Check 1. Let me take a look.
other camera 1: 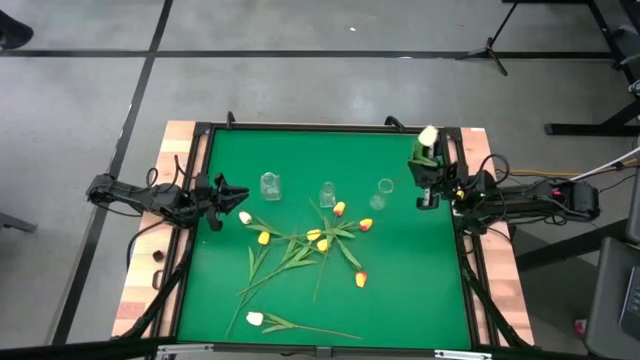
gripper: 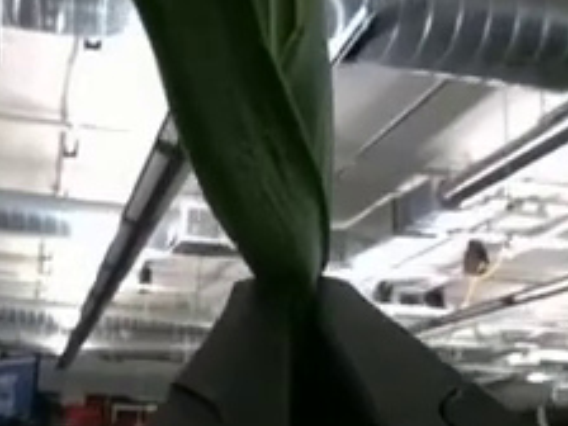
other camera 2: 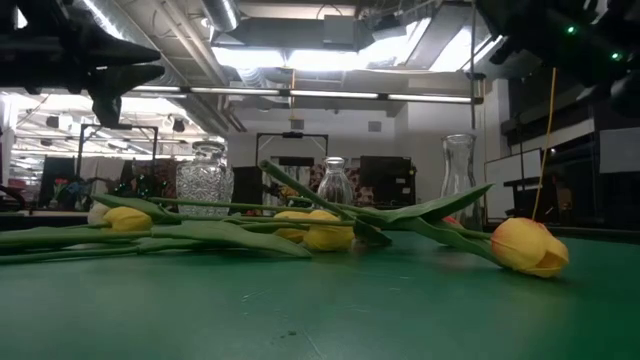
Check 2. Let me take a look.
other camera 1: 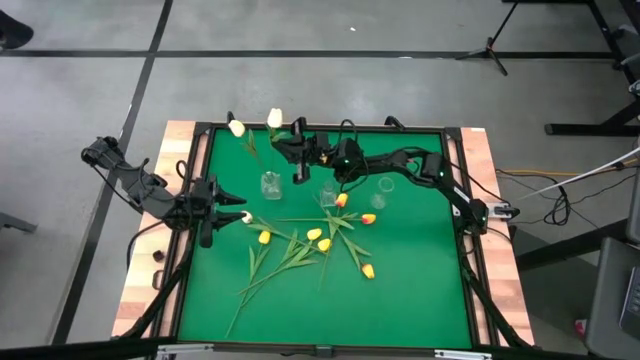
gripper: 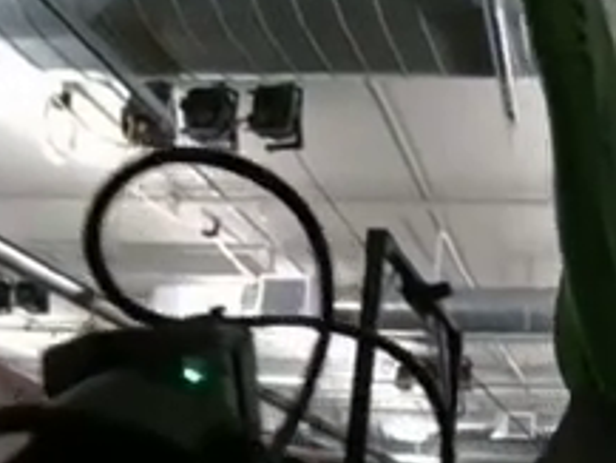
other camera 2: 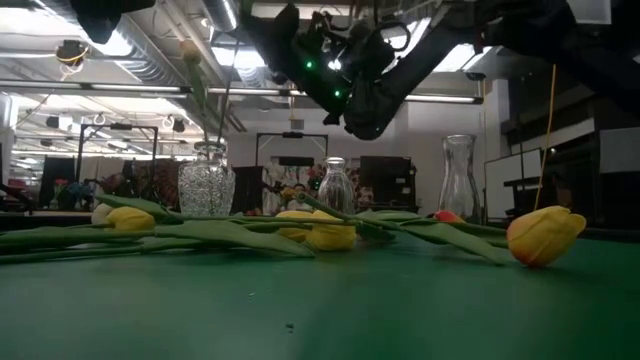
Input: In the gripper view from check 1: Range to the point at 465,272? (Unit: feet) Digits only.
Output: 19
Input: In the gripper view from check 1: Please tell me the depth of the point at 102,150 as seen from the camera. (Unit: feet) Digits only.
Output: 16
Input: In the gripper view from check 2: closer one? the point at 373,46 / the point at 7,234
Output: point at 373,46
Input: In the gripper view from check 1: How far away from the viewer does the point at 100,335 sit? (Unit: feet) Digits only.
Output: 18
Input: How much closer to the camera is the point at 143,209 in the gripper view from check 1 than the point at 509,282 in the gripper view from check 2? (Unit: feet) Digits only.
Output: 4
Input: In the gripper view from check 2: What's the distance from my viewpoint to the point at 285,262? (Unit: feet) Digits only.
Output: 17
